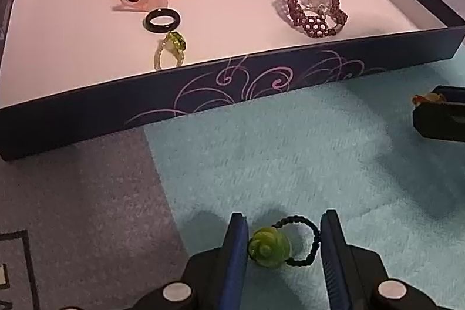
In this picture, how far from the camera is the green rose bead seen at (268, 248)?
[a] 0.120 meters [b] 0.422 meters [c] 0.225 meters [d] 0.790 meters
a
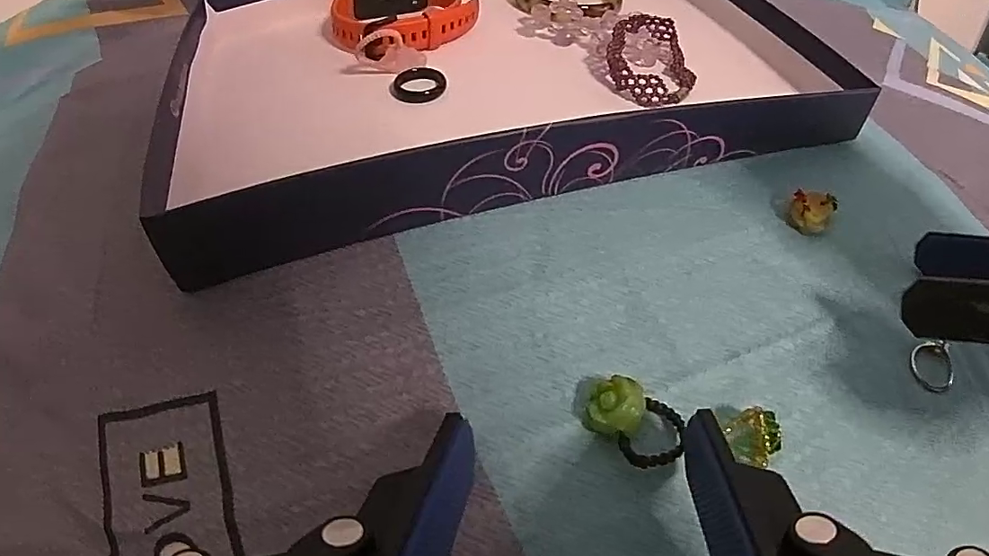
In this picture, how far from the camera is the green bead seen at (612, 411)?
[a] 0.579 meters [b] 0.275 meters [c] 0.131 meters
c
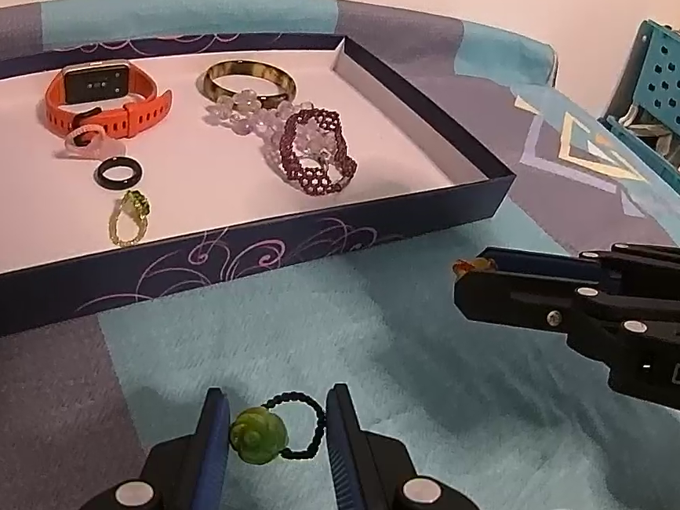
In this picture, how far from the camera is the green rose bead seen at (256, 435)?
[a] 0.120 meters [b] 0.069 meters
a
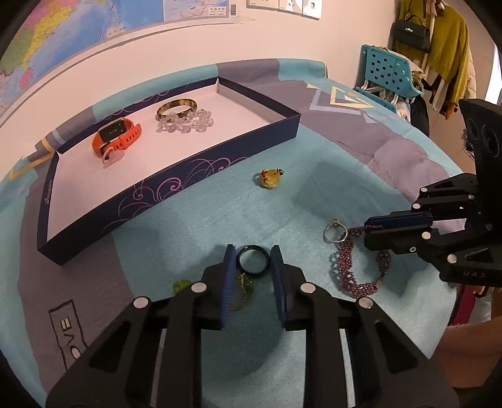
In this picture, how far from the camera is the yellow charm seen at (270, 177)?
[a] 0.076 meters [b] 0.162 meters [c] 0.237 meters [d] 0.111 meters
b
